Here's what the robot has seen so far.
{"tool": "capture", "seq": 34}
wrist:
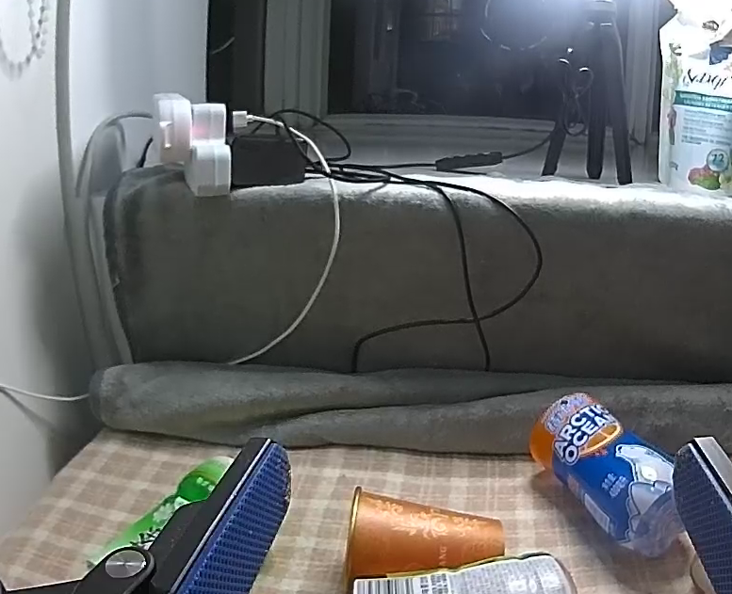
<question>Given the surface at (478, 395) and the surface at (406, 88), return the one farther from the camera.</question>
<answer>surface at (406, 88)</answer>
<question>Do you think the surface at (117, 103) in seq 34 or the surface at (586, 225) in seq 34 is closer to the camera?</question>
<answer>surface at (586, 225) in seq 34</answer>
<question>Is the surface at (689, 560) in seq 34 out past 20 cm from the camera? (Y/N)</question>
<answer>Y</answer>
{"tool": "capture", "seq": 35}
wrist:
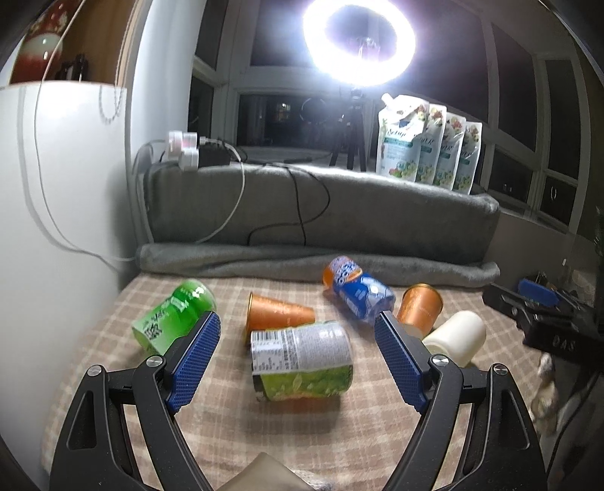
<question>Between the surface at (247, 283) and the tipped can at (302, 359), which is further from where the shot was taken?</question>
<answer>surface at (247, 283)</answer>
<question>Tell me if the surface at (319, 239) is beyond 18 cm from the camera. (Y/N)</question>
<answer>Y</answer>
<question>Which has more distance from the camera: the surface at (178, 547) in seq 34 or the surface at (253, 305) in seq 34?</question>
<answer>surface at (253, 305) in seq 34</answer>
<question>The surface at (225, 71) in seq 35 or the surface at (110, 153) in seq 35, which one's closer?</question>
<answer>surface at (110, 153) in seq 35</answer>
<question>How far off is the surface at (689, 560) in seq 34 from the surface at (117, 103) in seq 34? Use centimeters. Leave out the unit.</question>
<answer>65.2</answer>
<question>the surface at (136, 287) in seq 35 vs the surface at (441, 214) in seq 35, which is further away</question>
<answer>surface at (441, 214) in seq 35</answer>
